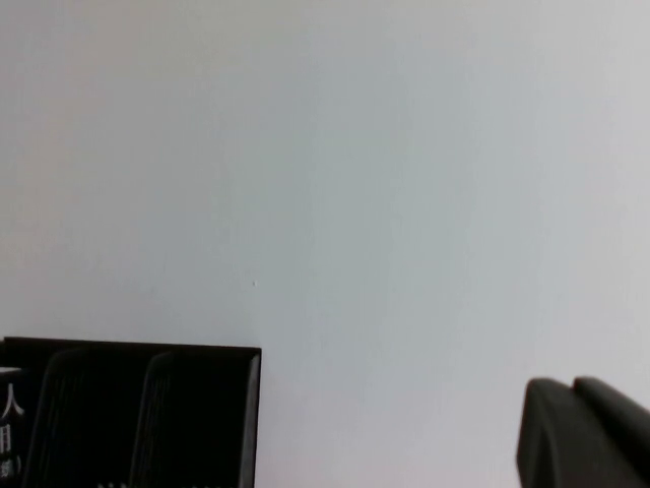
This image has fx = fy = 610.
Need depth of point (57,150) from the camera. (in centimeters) 59.6 cm, roughly.
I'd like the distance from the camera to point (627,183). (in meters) 0.581 m.
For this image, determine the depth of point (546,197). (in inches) Roughly 22.9 in.
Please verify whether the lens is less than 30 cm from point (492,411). No
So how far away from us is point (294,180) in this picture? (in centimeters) That's 59.3 cm.
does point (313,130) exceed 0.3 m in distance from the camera Yes
